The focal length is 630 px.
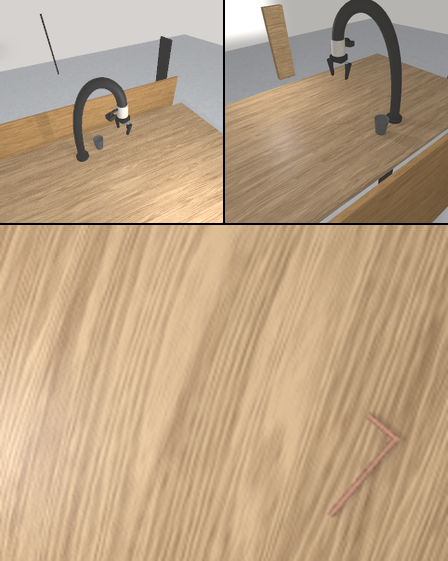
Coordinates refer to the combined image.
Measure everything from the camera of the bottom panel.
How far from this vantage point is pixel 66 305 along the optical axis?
46.2 centimetres

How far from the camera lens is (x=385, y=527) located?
1.348 ft

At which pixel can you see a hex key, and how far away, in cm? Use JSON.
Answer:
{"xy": [372, 465], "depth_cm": 40.8}

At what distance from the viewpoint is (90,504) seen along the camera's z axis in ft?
1.512

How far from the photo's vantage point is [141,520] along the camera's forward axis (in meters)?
0.452

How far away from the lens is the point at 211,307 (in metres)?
0.436

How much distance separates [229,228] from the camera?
433 millimetres

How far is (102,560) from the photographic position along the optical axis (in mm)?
460
